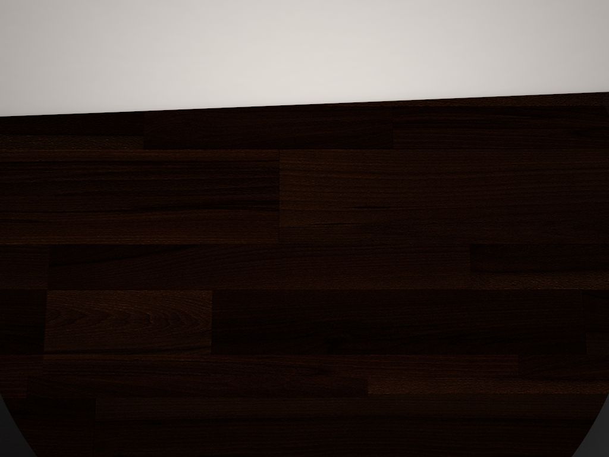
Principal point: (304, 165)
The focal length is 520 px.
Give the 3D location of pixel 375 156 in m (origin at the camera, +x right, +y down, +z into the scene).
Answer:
(0.07, -0.01, 0.48)

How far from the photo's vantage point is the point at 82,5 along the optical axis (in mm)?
200

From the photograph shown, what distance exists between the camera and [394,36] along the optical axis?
0.25 meters

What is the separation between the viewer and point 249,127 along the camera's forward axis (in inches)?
19.1

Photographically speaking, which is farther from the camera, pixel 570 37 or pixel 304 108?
pixel 304 108

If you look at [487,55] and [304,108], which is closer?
[487,55]

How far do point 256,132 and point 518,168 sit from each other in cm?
24

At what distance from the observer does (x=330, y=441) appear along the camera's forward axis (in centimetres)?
45

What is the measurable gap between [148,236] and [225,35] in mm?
285

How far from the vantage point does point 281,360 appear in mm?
460

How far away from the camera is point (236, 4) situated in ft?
0.68

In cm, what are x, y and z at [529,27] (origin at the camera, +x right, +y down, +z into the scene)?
(10, -6, 24)

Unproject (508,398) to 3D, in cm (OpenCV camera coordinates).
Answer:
(18, 20, 46)

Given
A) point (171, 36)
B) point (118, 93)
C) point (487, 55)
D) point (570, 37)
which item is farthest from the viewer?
point (118, 93)

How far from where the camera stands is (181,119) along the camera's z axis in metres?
0.48

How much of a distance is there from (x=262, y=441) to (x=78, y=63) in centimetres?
35

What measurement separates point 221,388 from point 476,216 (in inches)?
10.8

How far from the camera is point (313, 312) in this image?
0.47 metres

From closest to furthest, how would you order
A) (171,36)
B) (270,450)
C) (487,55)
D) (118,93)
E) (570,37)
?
(171,36), (570,37), (487,55), (118,93), (270,450)

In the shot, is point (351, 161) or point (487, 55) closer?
point (487, 55)

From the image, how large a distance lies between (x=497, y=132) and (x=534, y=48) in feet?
0.72

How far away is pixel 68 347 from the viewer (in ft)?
1.51

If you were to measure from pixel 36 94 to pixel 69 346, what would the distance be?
250 millimetres
